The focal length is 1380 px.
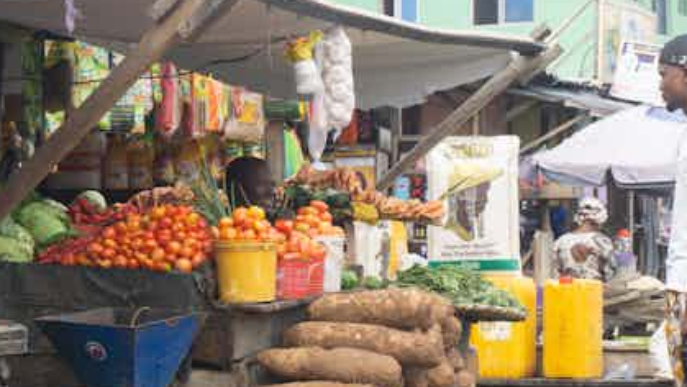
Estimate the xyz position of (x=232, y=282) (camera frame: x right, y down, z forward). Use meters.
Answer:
(-0.54, 0.43, 6.67)

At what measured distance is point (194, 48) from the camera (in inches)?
354

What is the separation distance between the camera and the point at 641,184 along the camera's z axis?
575 inches

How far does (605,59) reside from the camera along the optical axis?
23.0m

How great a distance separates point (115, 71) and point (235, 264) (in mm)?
1084

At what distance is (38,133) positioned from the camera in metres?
10.0

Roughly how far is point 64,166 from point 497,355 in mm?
3782

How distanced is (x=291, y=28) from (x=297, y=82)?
33 cm

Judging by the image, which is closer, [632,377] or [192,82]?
[632,377]

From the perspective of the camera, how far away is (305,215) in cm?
765

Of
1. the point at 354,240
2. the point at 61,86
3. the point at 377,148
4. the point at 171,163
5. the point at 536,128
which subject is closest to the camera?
the point at 354,240

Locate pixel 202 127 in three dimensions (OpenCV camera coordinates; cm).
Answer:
(-120, -56, 1168)

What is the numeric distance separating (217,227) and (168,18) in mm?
1180

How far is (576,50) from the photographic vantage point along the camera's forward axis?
26415 mm

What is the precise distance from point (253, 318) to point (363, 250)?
1.74 m

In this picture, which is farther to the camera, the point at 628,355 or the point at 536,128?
the point at 536,128

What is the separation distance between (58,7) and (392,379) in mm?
2921

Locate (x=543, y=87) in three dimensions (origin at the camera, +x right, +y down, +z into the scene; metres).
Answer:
(2.72, -1.44, 18.69)

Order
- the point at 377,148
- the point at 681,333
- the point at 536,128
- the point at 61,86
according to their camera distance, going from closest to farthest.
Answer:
the point at 681,333 → the point at 61,86 → the point at 377,148 → the point at 536,128

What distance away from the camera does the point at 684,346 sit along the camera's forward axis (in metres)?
6.42

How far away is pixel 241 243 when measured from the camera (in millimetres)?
6649

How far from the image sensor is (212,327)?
674 centimetres

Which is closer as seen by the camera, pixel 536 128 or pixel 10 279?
pixel 10 279
